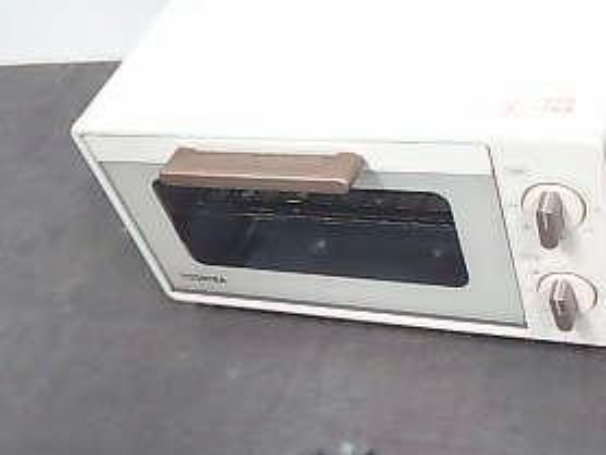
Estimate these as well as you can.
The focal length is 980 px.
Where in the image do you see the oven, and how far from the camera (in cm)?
x=386, y=140, 57 cm
